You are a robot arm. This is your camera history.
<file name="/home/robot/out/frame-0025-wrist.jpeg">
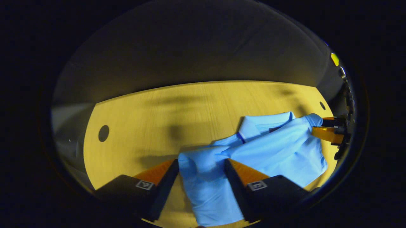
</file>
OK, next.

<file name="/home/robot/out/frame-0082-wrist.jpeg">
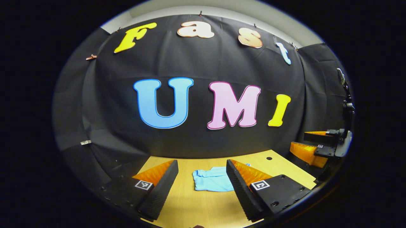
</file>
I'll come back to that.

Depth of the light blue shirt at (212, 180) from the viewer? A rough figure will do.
460 millimeters, roughly.

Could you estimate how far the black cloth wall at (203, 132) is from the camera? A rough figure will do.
Close to 589 millimeters.

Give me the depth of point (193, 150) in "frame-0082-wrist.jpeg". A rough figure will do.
That's 636 millimeters.

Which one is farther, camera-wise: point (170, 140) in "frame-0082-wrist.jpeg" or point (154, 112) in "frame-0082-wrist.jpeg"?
Farther: point (170, 140) in "frame-0082-wrist.jpeg"

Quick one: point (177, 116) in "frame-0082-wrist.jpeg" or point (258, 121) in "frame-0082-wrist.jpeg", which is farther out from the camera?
Point (258, 121) in "frame-0082-wrist.jpeg" is further away.

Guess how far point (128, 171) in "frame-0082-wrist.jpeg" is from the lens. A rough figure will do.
459 millimeters or so.

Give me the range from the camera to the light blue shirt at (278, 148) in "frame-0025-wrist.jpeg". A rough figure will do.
Somewhere near 145 millimeters.

